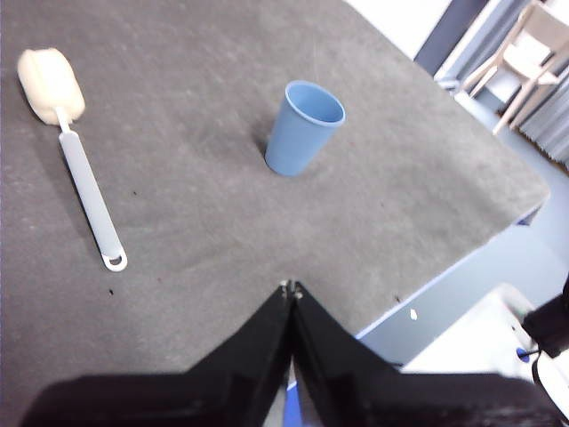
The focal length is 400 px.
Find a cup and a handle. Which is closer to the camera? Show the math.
Cup: pixel (297, 137), depth ≈ 50.2 cm
Handle: pixel (111, 249), depth ≈ 37.5 cm
Compare the depths: 37.5 < 50.2
Closer: handle
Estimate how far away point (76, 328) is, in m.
0.331
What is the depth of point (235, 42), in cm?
75.0
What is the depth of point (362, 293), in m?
0.479
